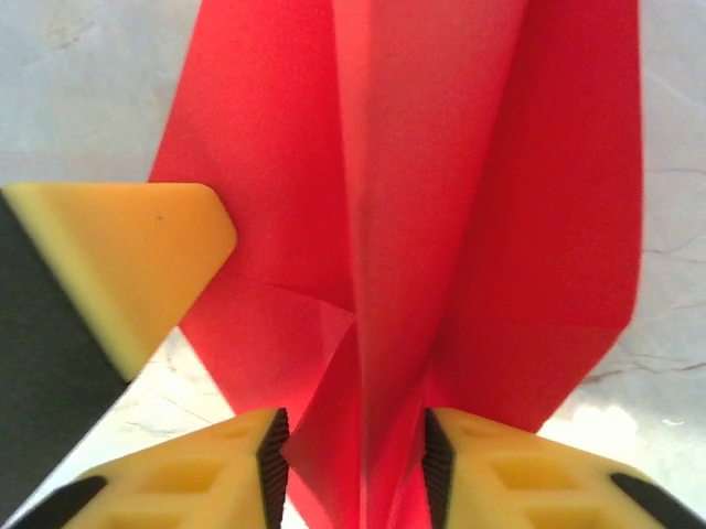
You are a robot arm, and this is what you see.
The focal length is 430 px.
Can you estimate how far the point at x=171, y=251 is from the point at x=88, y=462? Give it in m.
0.143 meters
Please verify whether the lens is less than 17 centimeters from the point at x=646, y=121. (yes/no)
yes
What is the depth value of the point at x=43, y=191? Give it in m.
0.063 meters
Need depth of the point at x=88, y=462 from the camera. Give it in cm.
17.4 centimeters
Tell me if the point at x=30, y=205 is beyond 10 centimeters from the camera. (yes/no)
no
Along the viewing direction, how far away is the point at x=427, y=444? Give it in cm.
8.9 centimeters
